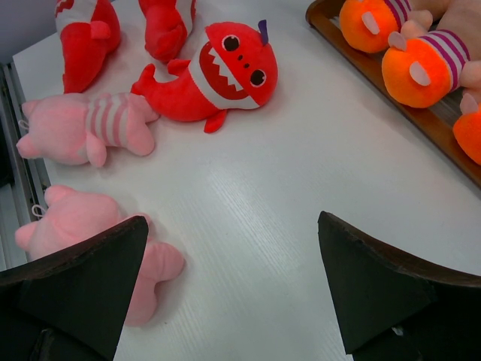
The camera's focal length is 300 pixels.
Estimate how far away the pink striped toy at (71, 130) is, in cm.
40.9
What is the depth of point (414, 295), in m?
0.066
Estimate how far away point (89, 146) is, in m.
0.421
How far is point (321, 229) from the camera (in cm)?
14.6
